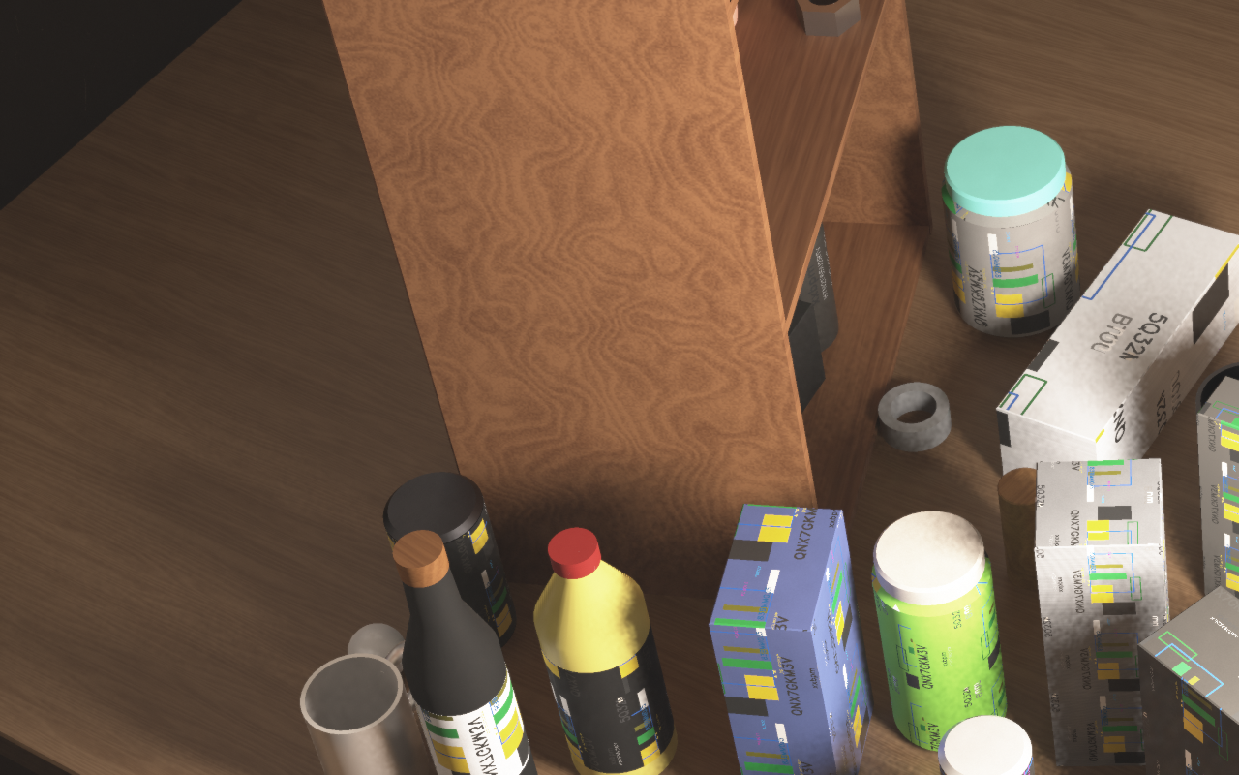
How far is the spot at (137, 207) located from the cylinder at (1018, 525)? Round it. 84 cm
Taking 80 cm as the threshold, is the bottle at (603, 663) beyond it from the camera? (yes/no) yes
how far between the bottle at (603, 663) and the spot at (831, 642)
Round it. 14 cm
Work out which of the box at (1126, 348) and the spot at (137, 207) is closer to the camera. the box at (1126, 348)
